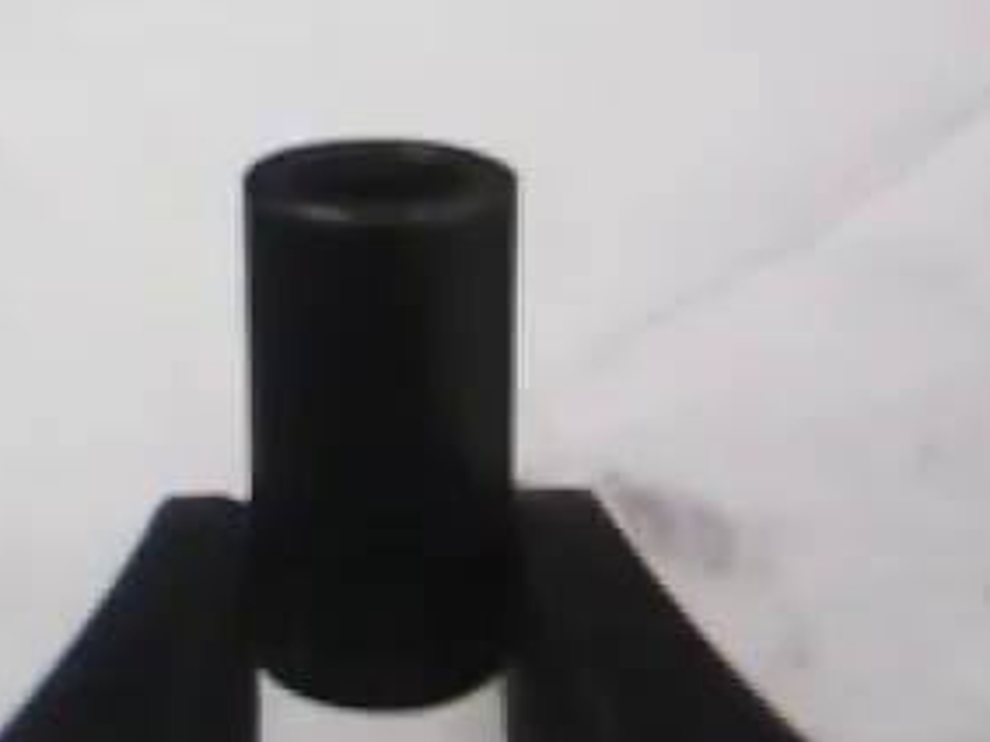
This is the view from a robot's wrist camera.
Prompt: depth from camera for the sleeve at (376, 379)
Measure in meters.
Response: 0.108 m from the camera.

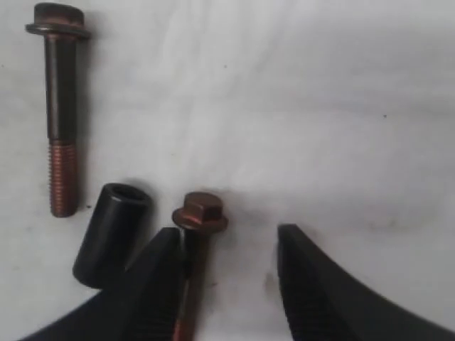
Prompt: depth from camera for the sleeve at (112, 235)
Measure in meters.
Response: 0.121 m from the camera.

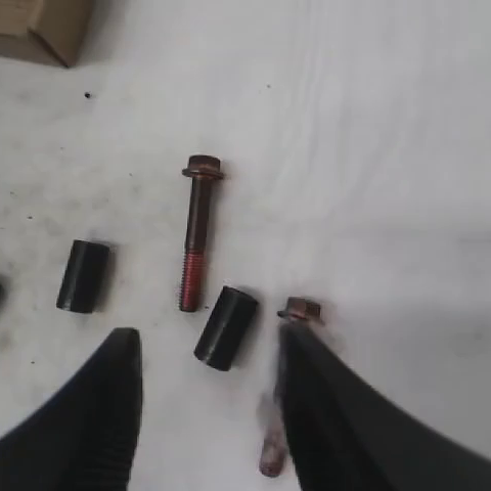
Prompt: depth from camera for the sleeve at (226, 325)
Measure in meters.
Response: 0.217 m from the camera.

